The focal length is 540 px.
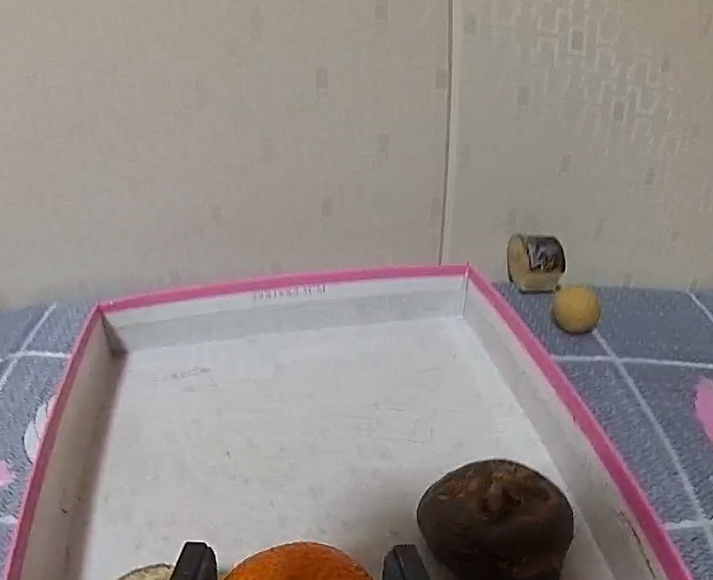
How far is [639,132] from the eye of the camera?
292 mm

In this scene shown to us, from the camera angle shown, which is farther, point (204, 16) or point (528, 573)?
point (204, 16)

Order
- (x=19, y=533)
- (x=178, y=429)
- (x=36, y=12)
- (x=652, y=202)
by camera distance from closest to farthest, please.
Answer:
1. (x=19, y=533)
2. (x=178, y=429)
3. (x=36, y=12)
4. (x=652, y=202)

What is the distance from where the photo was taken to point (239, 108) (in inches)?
10.87

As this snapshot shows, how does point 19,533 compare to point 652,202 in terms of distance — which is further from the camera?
point 652,202

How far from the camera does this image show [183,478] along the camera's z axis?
181mm

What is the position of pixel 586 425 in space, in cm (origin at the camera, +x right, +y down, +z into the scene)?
(8.2, 4.4, 17.4)

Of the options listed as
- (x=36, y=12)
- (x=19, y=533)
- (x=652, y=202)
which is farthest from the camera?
(x=652, y=202)

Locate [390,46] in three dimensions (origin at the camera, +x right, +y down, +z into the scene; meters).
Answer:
(0.020, -0.131, 0.267)

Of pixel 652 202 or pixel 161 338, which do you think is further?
pixel 652 202

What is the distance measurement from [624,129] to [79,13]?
313 mm

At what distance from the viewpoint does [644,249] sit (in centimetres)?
32.9

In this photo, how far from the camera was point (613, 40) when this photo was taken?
265mm

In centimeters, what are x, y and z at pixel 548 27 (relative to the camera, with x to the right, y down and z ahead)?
(10.8, -15.2, 26.3)

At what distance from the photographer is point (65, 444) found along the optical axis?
17.1cm

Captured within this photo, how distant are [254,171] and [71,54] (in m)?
0.13

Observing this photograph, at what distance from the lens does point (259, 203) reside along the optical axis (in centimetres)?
30.3

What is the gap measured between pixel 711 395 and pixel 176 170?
0.31 metres

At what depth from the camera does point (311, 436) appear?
203mm

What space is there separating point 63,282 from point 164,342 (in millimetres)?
115

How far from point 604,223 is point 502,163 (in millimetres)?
81

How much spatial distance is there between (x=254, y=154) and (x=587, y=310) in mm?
196

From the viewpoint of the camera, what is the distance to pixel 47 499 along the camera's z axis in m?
0.15
